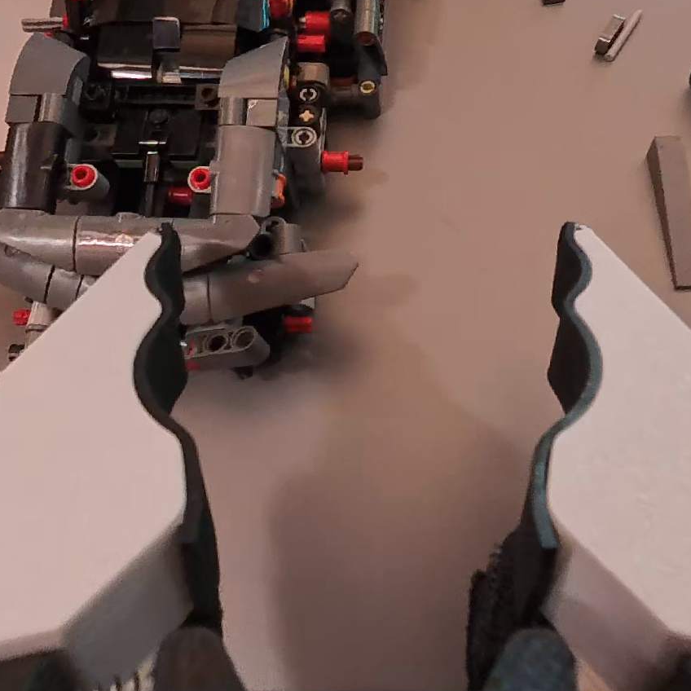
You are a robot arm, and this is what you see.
<question>I'd like the distance from the camera to the grey table at (477, 358).
A: 118 millimeters
B: 186 millimeters</question>
<answer>B</answer>
<question>Check whether the distance from the camera to the spot at (319, 670) exceeds 240 millimeters.
A: Yes
B: No</question>
<answer>B</answer>
<question>Given 300 millimeters, is the spot at (292, 128) nearer the camera than that?
A: No
B: Yes</question>
<answer>B</answer>
<question>What's the 3D distance the grey table at (477, 358) to the spot at (546, 63)?
A: 113 millimeters
B: 67 millimeters
C: 40 millimeters</question>
<answer>A</answer>
<question>I'm checking: the spot at (627, 76) further than 100 millimeters from the camera?
A: No
B: Yes</question>
<answer>B</answer>
<question>Tell me the distance from the viewpoint to the spot at (82, 281).
A: 262 millimeters
B: 169 millimeters
C: 109 millimeters
D: 70 millimeters</question>
<answer>B</answer>
<question>Ranking the spot at (578, 24) and the spot at (236, 321) by distance from the camera, which comes out farther?
A: the spot at (236, 321)
B: the spot at (578, 24)</question>
<answer>B</answer>
